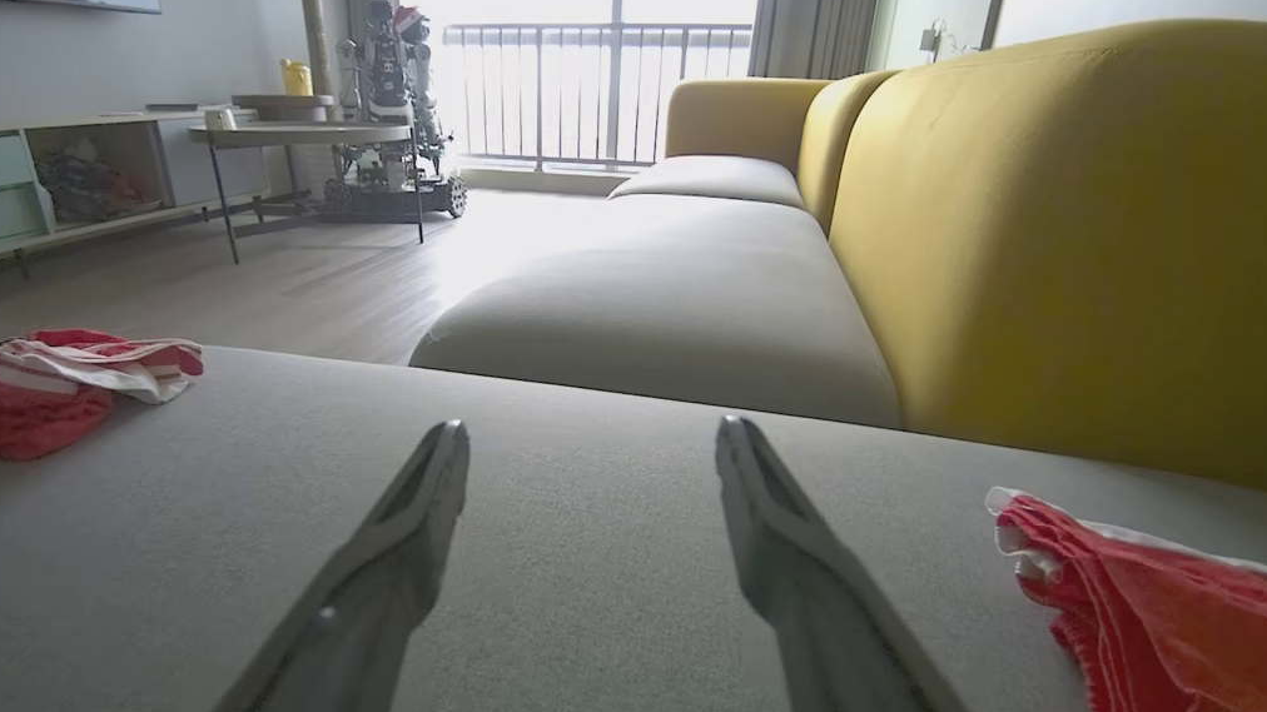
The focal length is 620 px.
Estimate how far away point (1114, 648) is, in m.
0.23
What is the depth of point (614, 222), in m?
1.21
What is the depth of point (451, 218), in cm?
295.9
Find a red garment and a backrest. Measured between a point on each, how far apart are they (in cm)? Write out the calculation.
Red garment: at (11, 399), depth ~ 39.3 cm
Backrest: at (1108, 237), depth ~ 44.0 cm
Offset across the image ~ 76.3 cm
Depth offset = 44.0 - 39.3 = 4.7 cm
Distance = sqrt(offset across the image**2 + depth offset**2) = sqrt(76.3**2 + 4.7**2) = 76.4 cm
